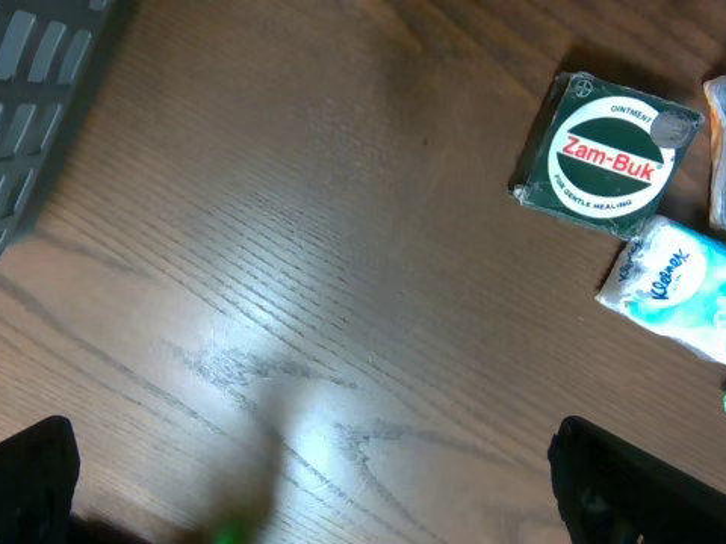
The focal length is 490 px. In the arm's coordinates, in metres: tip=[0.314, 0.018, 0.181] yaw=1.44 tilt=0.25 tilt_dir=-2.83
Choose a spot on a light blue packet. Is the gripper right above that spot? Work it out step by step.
Light blue packet: at (696, 289)
Going straight down, the gripper lands at: (343, 254)
Error right in the picture ≈ 0.170 m
Error up in the picture ≈ -0.006 m
Picture right, in the arm's axes = (cos(yaw), sin(yaw)) = (cos(1.44), sin(1.44)) = (0.130, 0.991)
Picture up, in the arm's axes = (-sin(yaw), cos(yaw)) = (-0.991, 0.130)
Move = error right × picture right + error up × picture up = 0.170 × (0.130, 0.991) + (-0.006) × (-0.991, 0.130) = (0.028, 0.168) m
New position = tip + move = (0.314, 0.018) + (0.028, 0.168) = (0.342, 0.186) m
Distance to move = √(0.028² + 0.168²) = 0.170 m
Lined up (within 0.02 m)? 0.170 ≥ 0.02, so no
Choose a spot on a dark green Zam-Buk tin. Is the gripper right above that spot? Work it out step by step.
Dark green Zam-Buk tin: at (599, 168)
Going straight down, the gripper lands at: (343, 254)
Error right in the picture ≈ 0.120 m
Error up in the picture ≈ 0.050 m
Picture right, in the arm's axes = (cos(yaw), sin(yaw)) = (cos(1.44), sin(1.44)) = (0.130, 0.991)
Picture up, in the arm's axes = (-sin(yaw), cos(yaw)) = (-0.991, 0.130)
Move = error right × picture right + error up × picture up = 0.120 × (0.130, 0.991) + 0.050 × (-0.991, 0.130) = (-0.034, 0.125) m
New position = tip + move = (0.314, 0.018) + (-0.034, 0.125) = (0.280, 0.143) m
Distance to move = √((-0.034)² + 0.125²) = 0.130 m
Lined up (within 0.02 m)? 0.130 ≥ 0.02, so no
